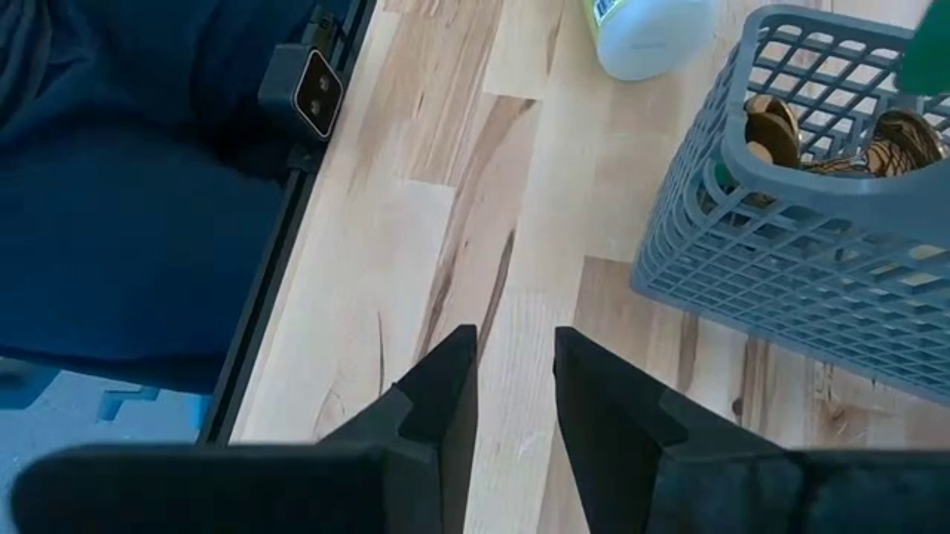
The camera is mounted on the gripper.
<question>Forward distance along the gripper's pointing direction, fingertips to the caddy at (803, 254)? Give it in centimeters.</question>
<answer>About 5 cm along the axis.</answer>
